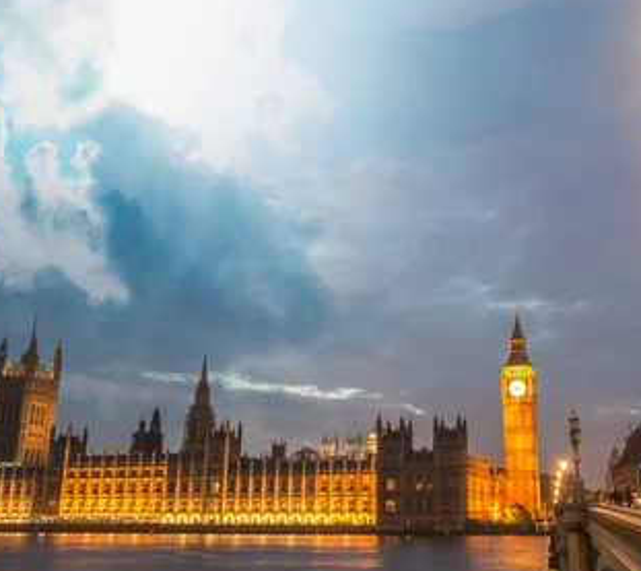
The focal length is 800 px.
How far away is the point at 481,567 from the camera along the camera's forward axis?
8196cm

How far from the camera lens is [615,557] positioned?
21.4 meters

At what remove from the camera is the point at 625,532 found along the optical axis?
68.4 feet

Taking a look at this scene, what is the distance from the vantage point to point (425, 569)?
7982 centimetres

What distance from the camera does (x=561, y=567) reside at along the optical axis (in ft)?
200
